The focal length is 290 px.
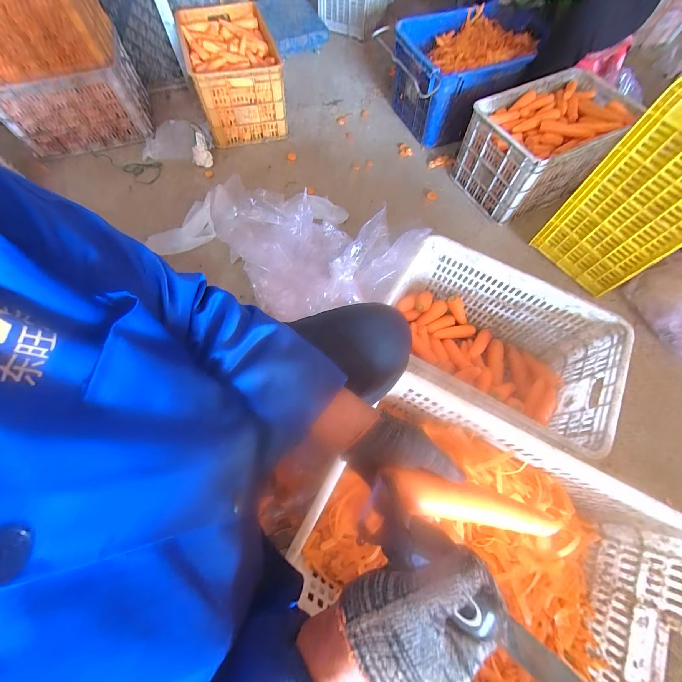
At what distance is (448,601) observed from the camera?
201mm

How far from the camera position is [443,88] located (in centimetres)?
104.1

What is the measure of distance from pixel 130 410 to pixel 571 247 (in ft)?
4.158

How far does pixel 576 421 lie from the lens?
66.6cm

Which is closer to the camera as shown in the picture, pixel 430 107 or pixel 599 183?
pixel 599 183

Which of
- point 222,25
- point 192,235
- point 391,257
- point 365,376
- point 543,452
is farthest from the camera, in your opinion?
point 222,25

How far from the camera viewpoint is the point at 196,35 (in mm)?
1230

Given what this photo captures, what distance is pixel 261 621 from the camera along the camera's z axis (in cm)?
25.3

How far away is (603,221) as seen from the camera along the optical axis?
869 mm

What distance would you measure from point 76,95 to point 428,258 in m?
1.510

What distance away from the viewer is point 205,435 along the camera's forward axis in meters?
0.231

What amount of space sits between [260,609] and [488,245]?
1295mm

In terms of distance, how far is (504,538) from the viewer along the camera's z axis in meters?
0.550

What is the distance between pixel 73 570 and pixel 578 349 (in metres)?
1.019

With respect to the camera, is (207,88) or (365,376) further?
(207,88)

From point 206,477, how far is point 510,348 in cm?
93.2

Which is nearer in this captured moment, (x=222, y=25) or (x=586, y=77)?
(x=586, y=77)

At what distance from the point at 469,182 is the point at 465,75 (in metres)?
0.337

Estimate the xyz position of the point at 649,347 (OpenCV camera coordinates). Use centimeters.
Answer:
(105.6, 2.3, 99.7)

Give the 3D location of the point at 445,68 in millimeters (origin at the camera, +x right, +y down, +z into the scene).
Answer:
(403, -1054, 1127)

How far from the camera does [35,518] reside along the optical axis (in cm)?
13.4

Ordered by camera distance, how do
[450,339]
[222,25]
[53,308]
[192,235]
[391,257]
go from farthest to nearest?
[222,25]
[192,235]
[450,339]
[391,257]
[53,308]

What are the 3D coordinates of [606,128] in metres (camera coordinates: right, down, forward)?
(0.947, -0.758, 1.038)
